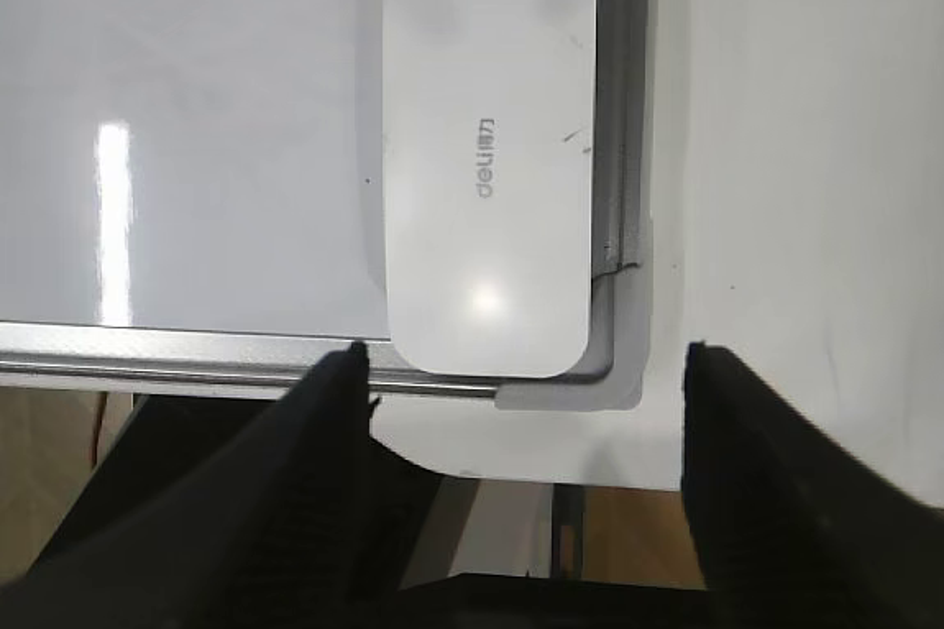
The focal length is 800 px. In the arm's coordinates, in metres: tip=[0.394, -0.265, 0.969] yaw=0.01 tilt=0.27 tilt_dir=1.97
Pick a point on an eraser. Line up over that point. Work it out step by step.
Eraser: at (488, 148)
Going straight down, the gripper lands at: (554, 251)
Gap right in the image ≈ -0.020 m
Gap up in the image ≈ 0.030 m
Image right, in the arm's axes = (cos(yaw), sin(yaw)) = (cos(0.01), sin(0.01)) = (1.000, 0.010)
Image up, in the arm's axes = (-sin(yaw), cos(yaw)) = (-0.010, 1.000)
Move = gap right × image right + gap up × image up = -0.020 × (1.000, 0.010) + 0.030 × (-0.010, 1.000) = (-0.020, 0.030) m
Target = tip + move = (0.394, -0.265) + (-0.020, 0.030) = (0.374, -0.235) m
Length of the move = √((-0.020)² + 0.030²) = 0.036 m
Lined up before the move (within 0.02 m)? 0.036 ≥ 0.02, so no
